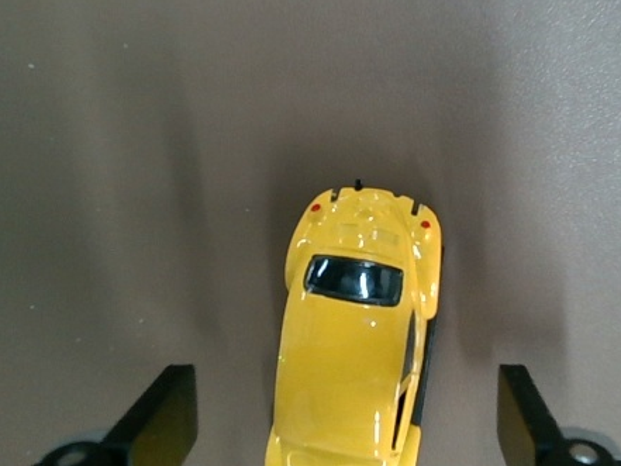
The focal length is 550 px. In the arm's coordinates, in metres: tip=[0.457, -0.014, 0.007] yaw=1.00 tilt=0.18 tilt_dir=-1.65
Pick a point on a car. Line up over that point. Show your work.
Car: at (354, 356)
Spot straight below the gripper: (347, 378)
Offset right in the picture ≈ 0.007 m
Offset up in the picture ≈ 0.017 m
Picture right, in the arm's axes = (cos(yaw), sin(yaw)) = (cos(1.00), sin(1.00)) = (0.540, 0.841)
Picture up, in the arm's axes = (-sin(yaw), cos(yaw)) = (-0.841, 0.540)
Move = offset right × picture right + offset up × picture up = 0.007 × (0.540, 0.841) + 0.017 × (-0.841, 0.540) = (-0.011, 0.015) m
Goal = tip + move = (0.457, -0.014) + (-0.011, 0.015) = (0.446, 0.001) m
Length of the move = √((-0.011)² + 0.015²) = 0.019 m
Lined up to begin with (within 0.02 m)? 0.019 < 0.02, so yes
